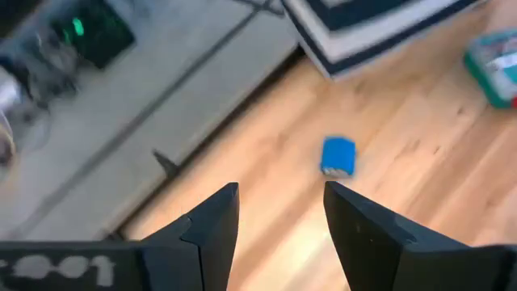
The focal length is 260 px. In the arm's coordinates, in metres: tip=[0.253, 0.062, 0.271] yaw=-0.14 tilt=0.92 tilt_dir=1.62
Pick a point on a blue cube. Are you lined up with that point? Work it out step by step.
Blue cube: pixel (338, 156)
Where the gripper would land, going straight down: (321, 273)
Offset right in the picture ≈ 0.045 m
Offset up in the picture ≈ 0.154 m
Picture right, in the arm's axes = (cos(yaw), sin(yaw)) = (cos(-0.14), sin(-0.14)) = (0.990, -0.140)
Picture up, in the arm's axes = (-sin(yaw), cos(yaw)) = (0.140, 0.990)
Move = offset right × picture right + offset up × picture up = 0.045 × (0.990, -0.140) + 0.154 × (0.140, 0.990) = (0.066, 0.146) m
New position = tip + move = (0.253, 0.062) + (0.066, 0.146) = (0.319, 0.208) m
Distance to move = √(0.066² + 0.146²) = 0.160 m
Lined up (within 0.02 m)? 0.160 ≥ 0.02, so no
